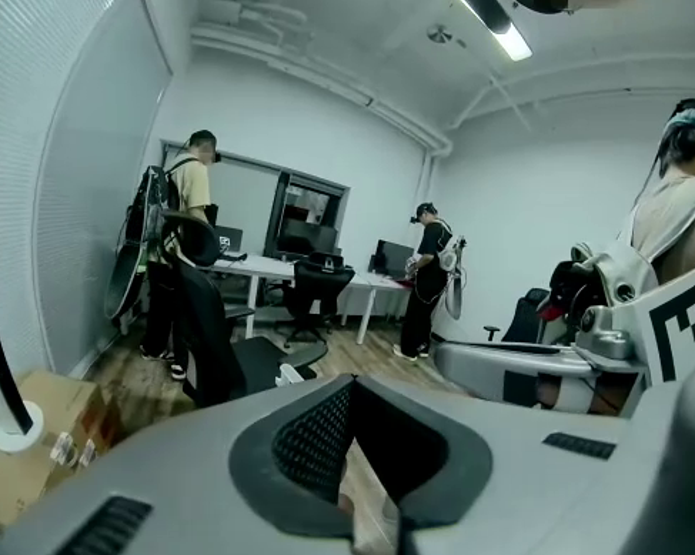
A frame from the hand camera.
Prompt: How far does the surface at (196, 200) lie from the point of view of this shot?
Response: 3.5ft

Prompt: Determine whether the surface at (264, 267) is positioned at a distance of less than 2ft from the camera. (Y/N)
Response: N

Prompt: The surface at (327, 370) closer than the surface at (276, 190)? (Y/N)
Response: Y

Prompt: Find the depth of the surface at (273, 124).
Response: 6.4ft

Prompt: i need the depth for the surface at (236, 213)
Response: 7.2ft

Prompt: If I'm looking through this camera, how far away is the surface at (330, 77)?
Response: 5.8ft

